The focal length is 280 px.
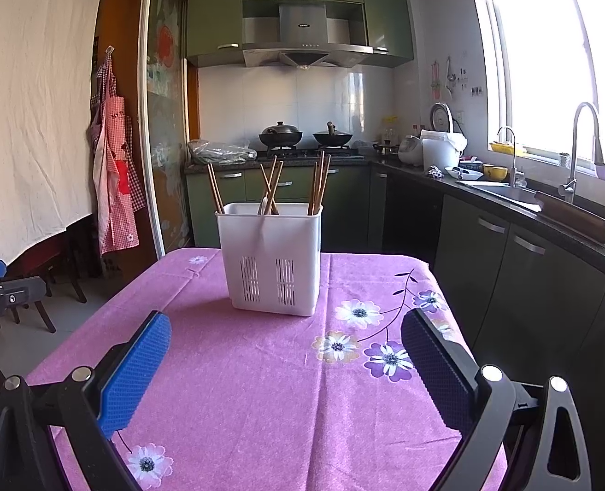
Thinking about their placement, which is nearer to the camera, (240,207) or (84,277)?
(240,207)

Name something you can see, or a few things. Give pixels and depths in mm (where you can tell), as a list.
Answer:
- chopsticks (272,184)
- table (239,416): 256 mm

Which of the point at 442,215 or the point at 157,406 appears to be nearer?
the point at 157,406

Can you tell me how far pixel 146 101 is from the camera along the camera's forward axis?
1084 mm

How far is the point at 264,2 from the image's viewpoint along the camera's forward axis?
5.103ft

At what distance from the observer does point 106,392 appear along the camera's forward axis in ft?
0.194

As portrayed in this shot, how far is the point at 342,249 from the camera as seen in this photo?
2.151 m

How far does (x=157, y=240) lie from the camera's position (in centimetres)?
134.1

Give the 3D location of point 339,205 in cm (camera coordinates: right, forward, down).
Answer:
(26.9, 201.4, -28.4)

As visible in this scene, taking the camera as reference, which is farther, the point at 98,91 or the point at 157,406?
the point at 98,91

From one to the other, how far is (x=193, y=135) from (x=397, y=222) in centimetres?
169.3

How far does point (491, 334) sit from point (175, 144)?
78.42 inches

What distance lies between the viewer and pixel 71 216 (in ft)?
3.164

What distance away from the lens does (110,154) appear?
1087 mm

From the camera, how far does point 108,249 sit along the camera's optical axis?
1183 millimetres

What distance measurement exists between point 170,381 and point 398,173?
59.39 inches

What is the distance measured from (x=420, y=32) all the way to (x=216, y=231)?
2.269 meters

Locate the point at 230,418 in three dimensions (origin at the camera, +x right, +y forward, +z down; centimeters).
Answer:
(-7.3, 25.2, 18.3)
